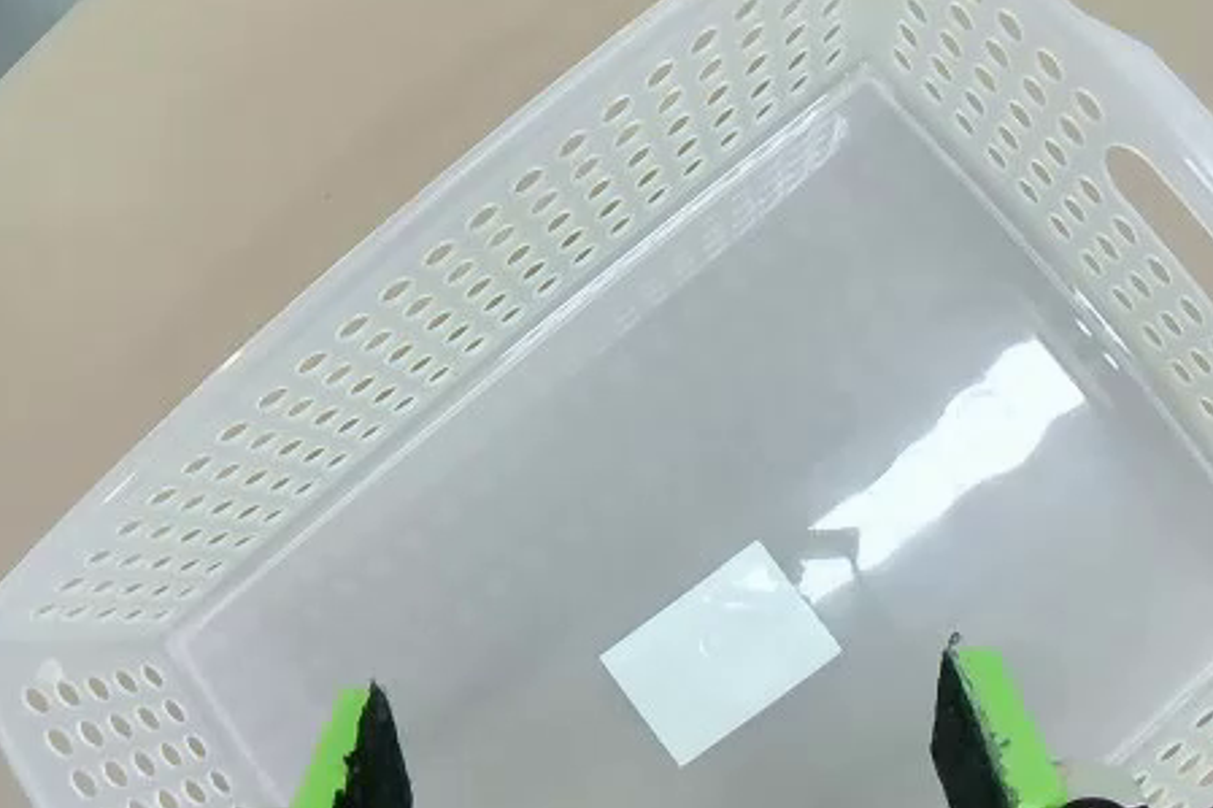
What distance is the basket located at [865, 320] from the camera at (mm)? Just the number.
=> 246
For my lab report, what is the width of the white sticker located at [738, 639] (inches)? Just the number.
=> 2.0
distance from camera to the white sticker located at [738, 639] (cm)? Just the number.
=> 24.0
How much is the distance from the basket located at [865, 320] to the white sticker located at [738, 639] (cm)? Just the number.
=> 8.7
